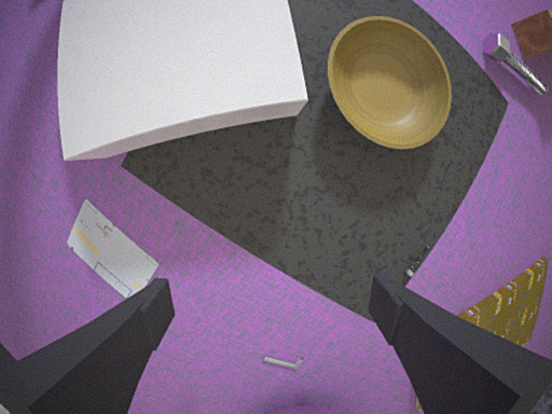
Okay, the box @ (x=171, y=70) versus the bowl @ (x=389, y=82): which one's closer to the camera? The nearer one is the box.
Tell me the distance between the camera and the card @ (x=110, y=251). The camera is 18.8 cm from the card @ (x=110, y=251).
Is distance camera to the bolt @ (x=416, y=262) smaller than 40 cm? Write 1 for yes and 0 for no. 1
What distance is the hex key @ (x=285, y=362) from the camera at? 21.2 cm, roughly.
